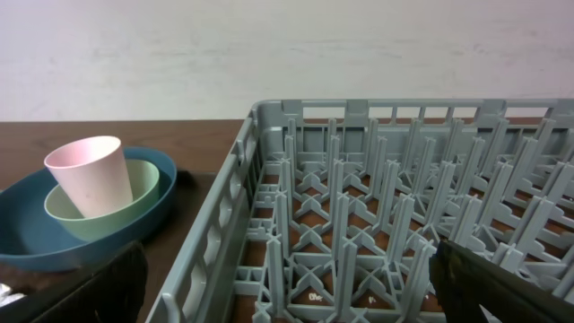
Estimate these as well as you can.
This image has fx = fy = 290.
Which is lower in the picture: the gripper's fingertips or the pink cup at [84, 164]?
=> In the picture, the gripper's fingertips appear lower than the pink cup at [84, 164].
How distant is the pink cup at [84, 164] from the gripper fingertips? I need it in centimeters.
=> 28.2 cm away.
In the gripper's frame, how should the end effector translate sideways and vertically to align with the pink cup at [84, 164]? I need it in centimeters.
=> Aligning the claw with the pink cup at [84, 164] in the gripper's frame takes 20.2 cm to the left and 5.4 cm down.
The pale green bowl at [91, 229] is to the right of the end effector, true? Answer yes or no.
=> no
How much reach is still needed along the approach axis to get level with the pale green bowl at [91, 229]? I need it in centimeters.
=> It's 16.2 cm.
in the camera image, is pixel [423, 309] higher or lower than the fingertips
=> Pixel [423, 309] is lower in the camera image.
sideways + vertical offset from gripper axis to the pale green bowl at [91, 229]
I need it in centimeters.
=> Move 19.6 cm to the left and 11.3 cm down.
